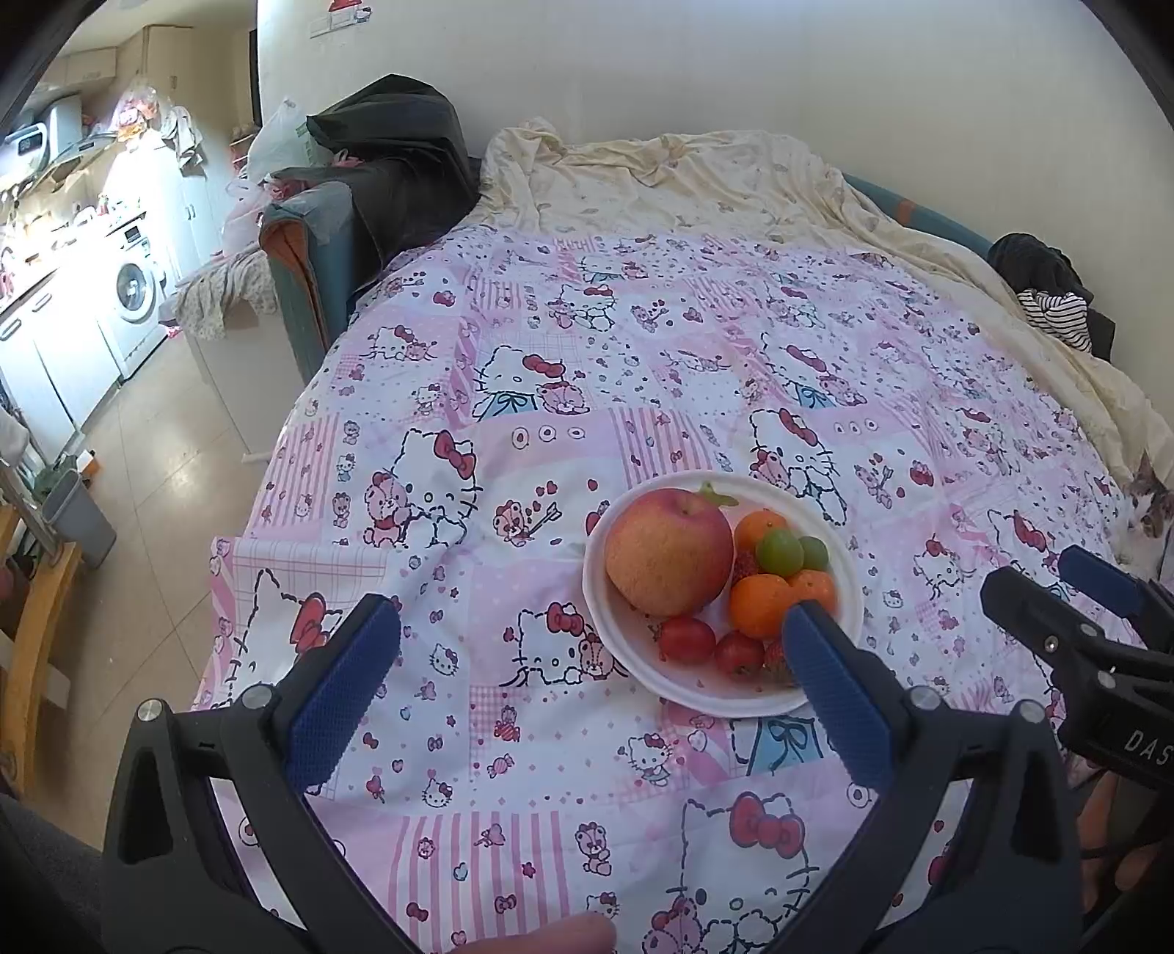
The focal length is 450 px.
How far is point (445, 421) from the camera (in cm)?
37.3
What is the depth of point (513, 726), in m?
0.226
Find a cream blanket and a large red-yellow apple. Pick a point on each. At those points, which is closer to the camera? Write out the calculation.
Cream blanket: at (723, 183), depth ≈ 116.4 cm
Large red-yellow apple: at (670, 548), depth ≈ 24.6 cm
Comparison: 24.6 < 116.4
Closer to the camera: large red-yellow apple
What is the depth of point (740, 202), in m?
1.131
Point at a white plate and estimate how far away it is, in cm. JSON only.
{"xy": [625, 630], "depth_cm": 26.3}
